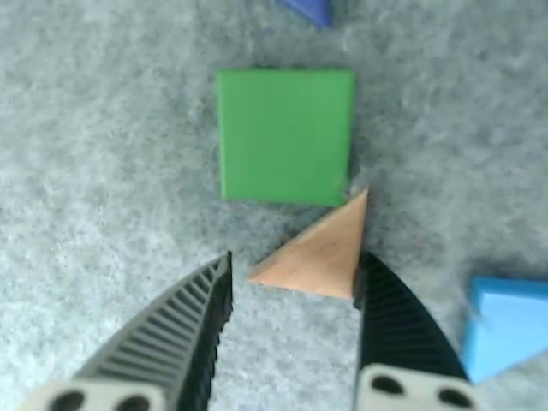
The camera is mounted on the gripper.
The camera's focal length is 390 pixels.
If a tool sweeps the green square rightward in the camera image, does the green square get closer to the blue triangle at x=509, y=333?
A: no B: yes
B: yes
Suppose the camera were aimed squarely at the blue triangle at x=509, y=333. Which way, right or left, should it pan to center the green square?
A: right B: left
B: left
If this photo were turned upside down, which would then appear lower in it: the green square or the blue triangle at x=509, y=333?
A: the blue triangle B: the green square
B: the green square
